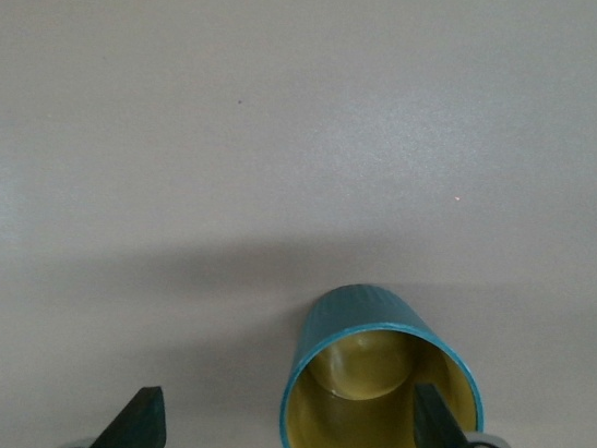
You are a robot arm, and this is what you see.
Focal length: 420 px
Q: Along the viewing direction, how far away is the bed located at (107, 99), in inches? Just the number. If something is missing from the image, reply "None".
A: None
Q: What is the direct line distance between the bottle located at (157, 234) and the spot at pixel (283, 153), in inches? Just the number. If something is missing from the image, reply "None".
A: None
